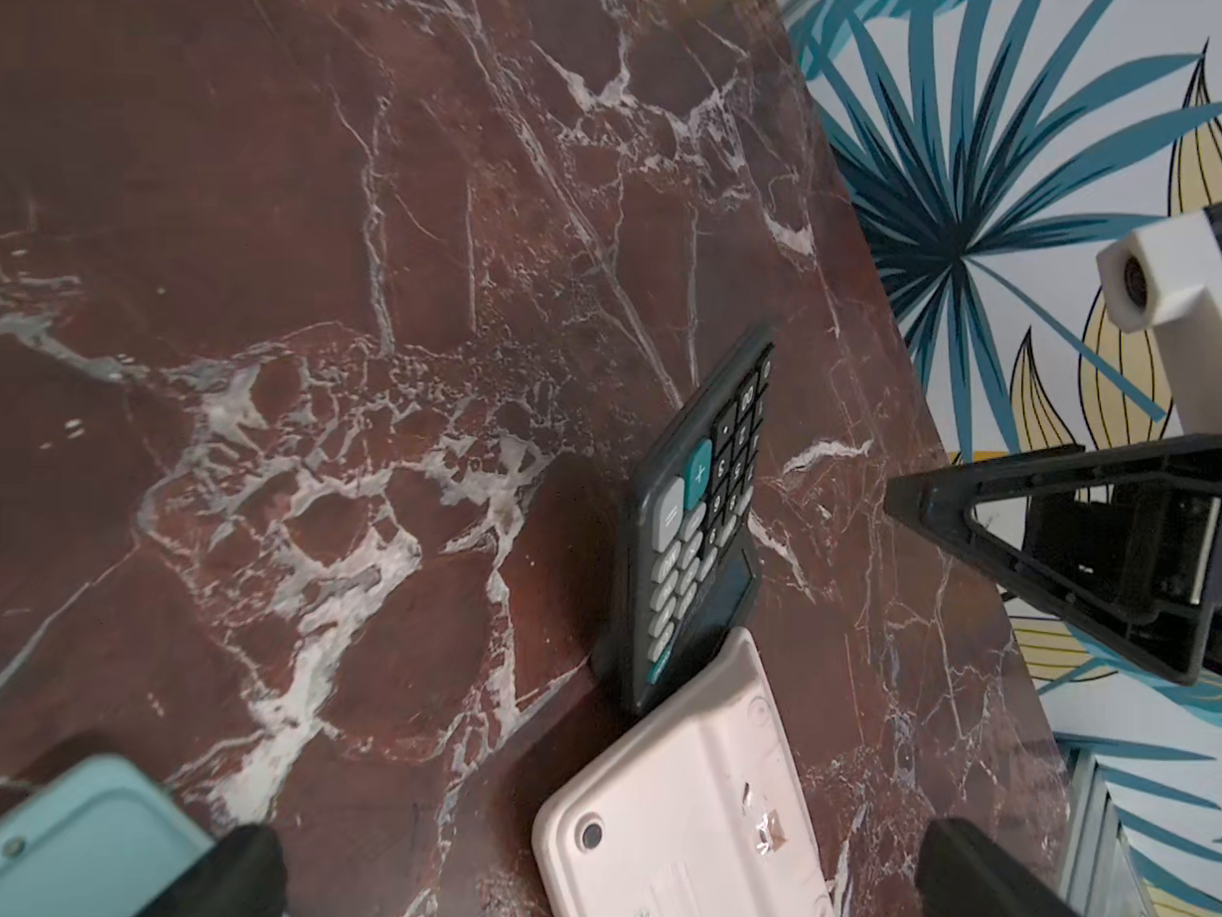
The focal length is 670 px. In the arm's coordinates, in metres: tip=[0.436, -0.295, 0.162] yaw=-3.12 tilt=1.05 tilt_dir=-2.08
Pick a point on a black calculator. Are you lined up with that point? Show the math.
Black calculator: pixel (657, 624)
Going straight down, the gripper lands at: (280, 799)
Error right in the picture: about 0.107 m
Error up in the picture: about 0.053 m
Picture right, in the arm's axes = (cos(yaw), sin(yaw)) = (cos(-3.12), sin(-3.12)) = (-1.000, -0.022)
Picture up, in the arm's axes = (-sin(yaw), cos(yaw)) = (0.022, -1.000)
Move = error right * picture right + error up * picture up = 0.107 * (-1.000, -0.022) + 0.053 * (0.022, -1.000) = (-0.106, -0.055) m
Target = tip + move = (0.436, -0.295) + (-0.106, -0.055) = (0.330, -0.350) m
Length of the move = sqrt((-0.106)^2 + (-0.055)^2) = 0.119 m
Lined up (within 0.02 m)? 0.119 >= 0.02, so no
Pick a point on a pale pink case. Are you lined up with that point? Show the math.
Pale pink case: pixel (677, 855)
Going straight down, the gripper lands at: (280, 799)
Error right in the picture: about 0.140 m
Error up in the picture: about -0.023 m
Picture right, in the arm's axes = (cos(yaw), sin(yaw)) = (cos(-3.12), sin(-3.12)) = (-1.000, -0.022)
Picture up, in the arm's axes = (-sin(yaw), cos(yaw)) = (0.022, -1.000)
Move = error right * picture right + error up * picture up = 0.140 * (-1.000, -0.022) + (-0.023) * (0.022, -1.000) = (-0.141, 0.020) m
Target = tip + move = (0.436, -0.295) + (-0.141, 0.020) = (0.295, -0.275) m
Length of the move = sqrt((-0.141)^2 + 0.020^2) = 0.142 m
Lined up (within 0.02 m)? 0.142 >= 0.02, so no
